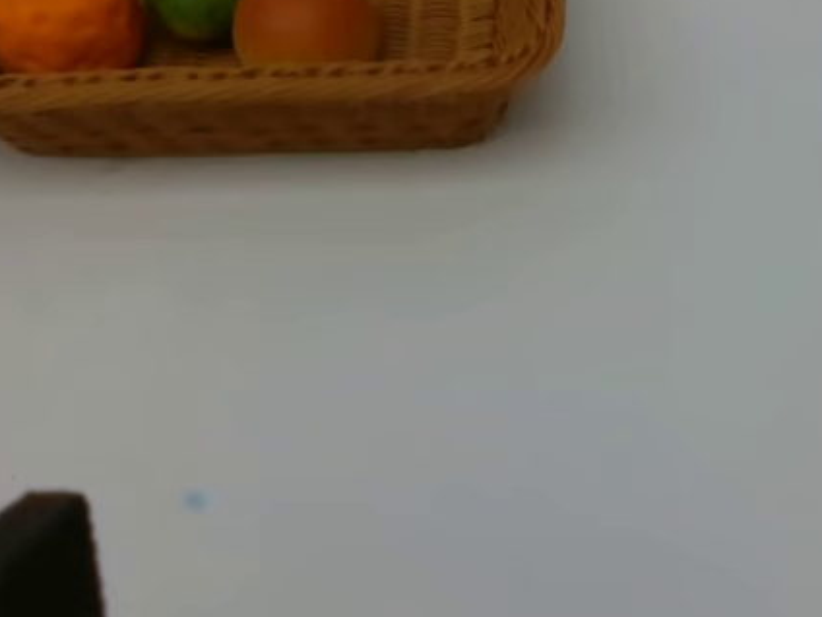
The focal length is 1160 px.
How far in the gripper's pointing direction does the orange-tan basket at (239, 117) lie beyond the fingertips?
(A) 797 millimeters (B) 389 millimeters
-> B
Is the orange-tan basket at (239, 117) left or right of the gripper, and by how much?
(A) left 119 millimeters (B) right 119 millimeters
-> A
